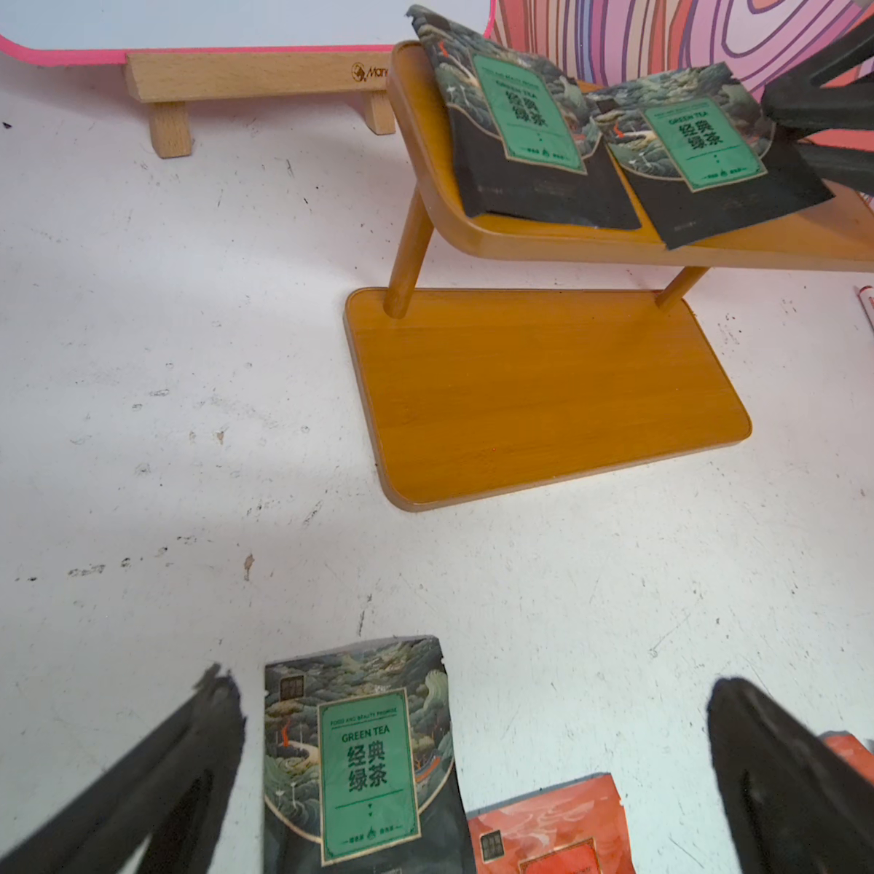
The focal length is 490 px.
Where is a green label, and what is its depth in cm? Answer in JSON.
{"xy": [367, 754], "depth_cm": 20.2}
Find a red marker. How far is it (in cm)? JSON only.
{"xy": [872, 304], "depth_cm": 56.5}
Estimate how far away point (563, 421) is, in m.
0.312
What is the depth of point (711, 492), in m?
0.347
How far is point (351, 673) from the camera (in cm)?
21.3
